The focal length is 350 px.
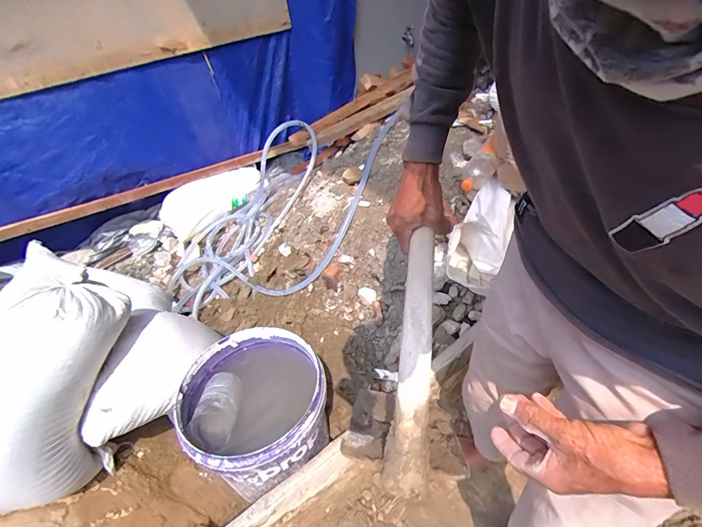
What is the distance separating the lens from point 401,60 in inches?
79.05

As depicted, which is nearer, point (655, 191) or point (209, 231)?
point (655, 191)

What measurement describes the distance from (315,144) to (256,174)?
484 millimetres

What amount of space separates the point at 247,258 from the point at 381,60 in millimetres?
1329

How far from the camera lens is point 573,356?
0.381 metres

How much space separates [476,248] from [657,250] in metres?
0.770

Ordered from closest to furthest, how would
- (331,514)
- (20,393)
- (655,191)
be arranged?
(655,191)
(20,393)
(331,514)

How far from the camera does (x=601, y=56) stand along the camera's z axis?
13.0cm

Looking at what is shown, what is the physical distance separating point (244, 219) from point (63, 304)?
90.8 centimetres

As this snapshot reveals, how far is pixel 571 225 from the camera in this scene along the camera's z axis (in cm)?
27.9

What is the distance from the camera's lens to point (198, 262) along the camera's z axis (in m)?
1.511

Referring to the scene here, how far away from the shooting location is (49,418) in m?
0.671

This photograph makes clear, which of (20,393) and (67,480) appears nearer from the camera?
(20,393)

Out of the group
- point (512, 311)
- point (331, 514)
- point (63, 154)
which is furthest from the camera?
point (63, 154)

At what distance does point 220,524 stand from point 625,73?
1.054m

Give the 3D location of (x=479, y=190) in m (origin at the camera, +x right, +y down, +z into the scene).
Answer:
(0.386, -0.220, 1.062)

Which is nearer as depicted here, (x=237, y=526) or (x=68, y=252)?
(x=237, y=526)

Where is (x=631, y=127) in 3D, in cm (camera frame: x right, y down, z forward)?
(13.0, -6.3, 16.4)

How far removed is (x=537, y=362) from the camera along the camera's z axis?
1.596 feet

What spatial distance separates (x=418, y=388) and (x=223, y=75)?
1.865 meters

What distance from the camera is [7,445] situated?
0.621 m

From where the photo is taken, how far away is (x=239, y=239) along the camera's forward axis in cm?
151.8

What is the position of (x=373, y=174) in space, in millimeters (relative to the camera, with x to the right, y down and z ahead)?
(80, -312, 1245)
